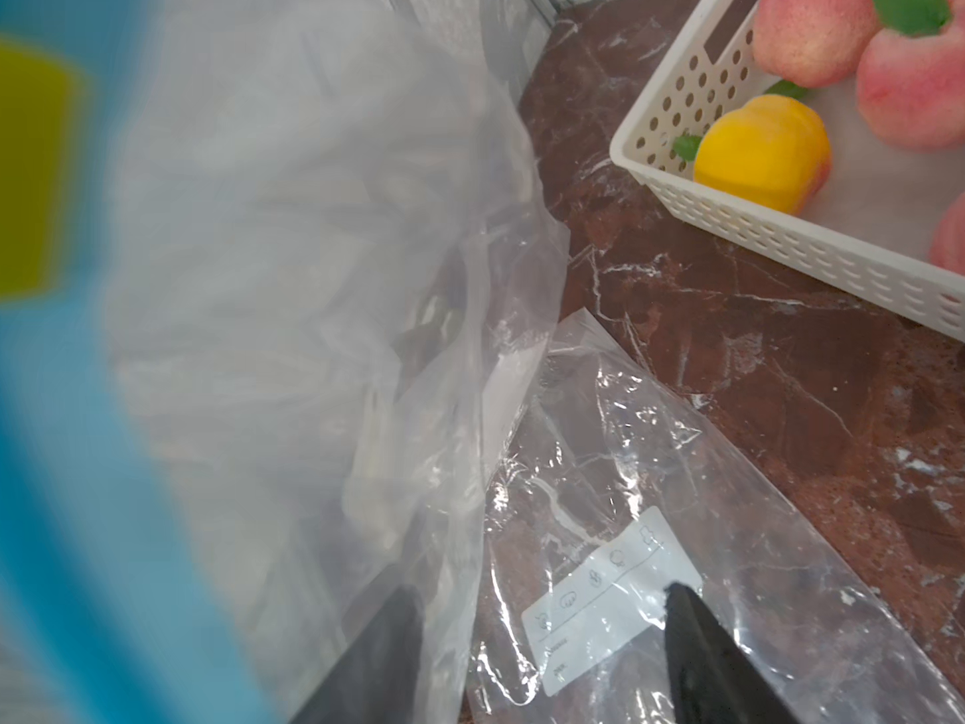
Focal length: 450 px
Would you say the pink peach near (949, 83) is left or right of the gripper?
right
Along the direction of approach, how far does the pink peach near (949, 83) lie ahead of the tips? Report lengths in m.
0.182
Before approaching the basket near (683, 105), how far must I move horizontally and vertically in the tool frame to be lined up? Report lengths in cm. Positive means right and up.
(10.1, 9.0)
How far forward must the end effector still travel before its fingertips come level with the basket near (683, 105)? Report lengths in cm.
29.6
